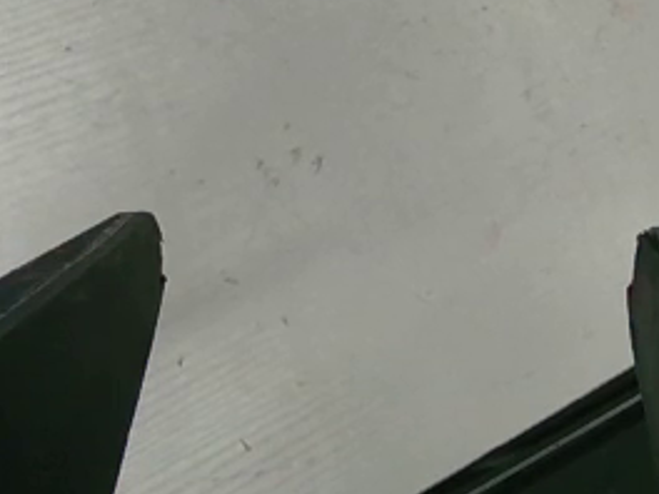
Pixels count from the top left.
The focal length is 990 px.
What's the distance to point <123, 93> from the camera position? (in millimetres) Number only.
306
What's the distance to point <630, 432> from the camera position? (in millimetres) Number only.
358
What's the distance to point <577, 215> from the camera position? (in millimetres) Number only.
350
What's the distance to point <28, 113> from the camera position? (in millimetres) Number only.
298
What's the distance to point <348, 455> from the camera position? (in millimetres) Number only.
328
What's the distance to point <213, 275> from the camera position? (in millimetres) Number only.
314
